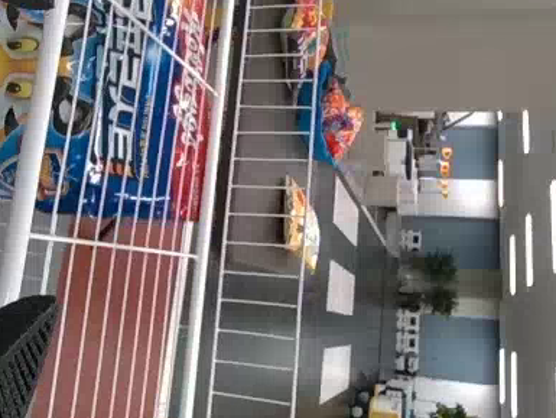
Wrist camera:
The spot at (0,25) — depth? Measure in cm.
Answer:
I'd estimate 44.9 cm.
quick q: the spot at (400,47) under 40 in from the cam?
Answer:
Nope.
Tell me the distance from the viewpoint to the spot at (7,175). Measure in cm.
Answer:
Approximately 46.7 cm.
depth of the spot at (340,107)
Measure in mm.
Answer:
Around 1601 mm.
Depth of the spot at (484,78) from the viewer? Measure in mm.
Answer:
Its depth is about 1955 mm.
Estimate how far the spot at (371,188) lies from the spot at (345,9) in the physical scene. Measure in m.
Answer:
6.278 m
